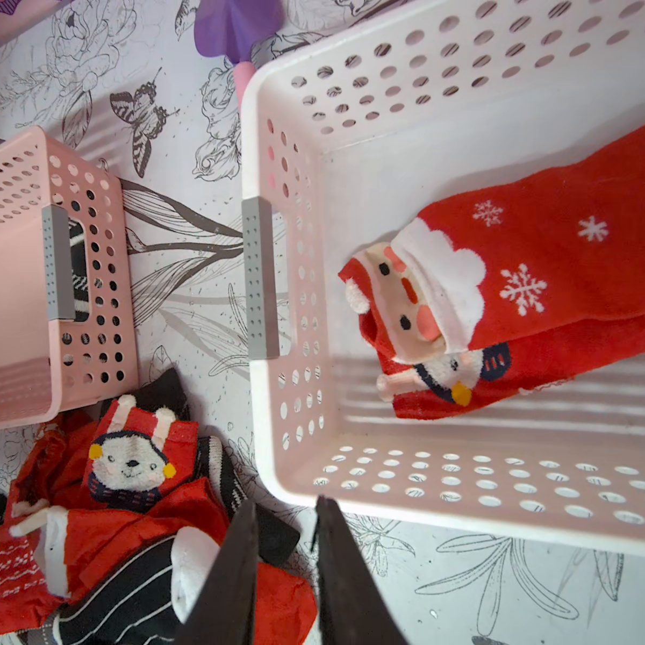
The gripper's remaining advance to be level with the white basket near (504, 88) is 18 cm.
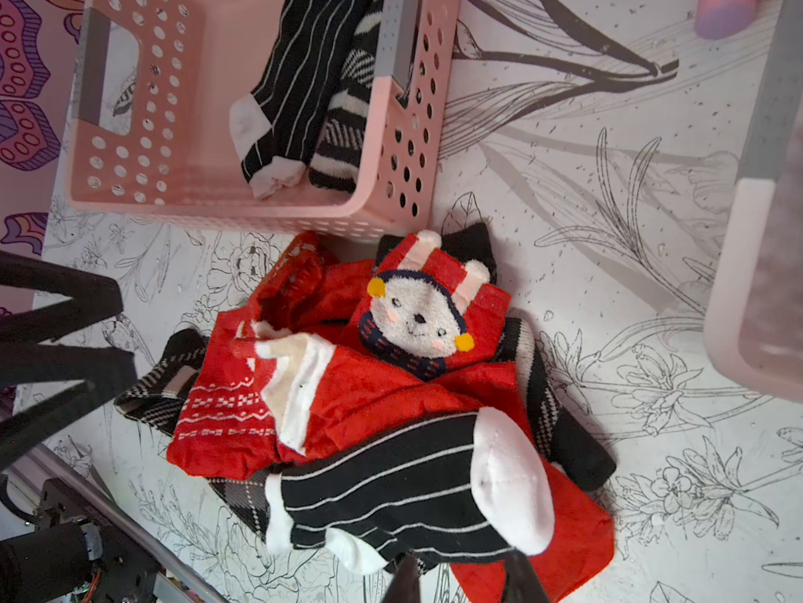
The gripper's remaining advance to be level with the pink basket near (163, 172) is 33 cm.
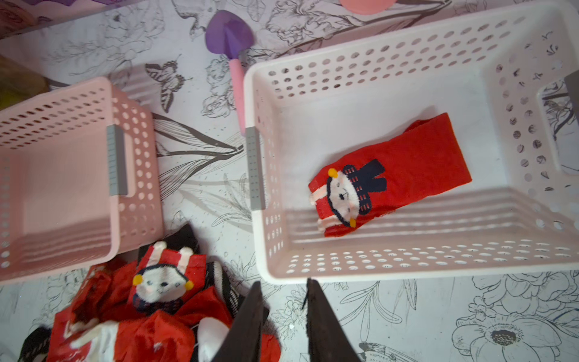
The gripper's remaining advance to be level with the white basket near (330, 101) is 23 cm.
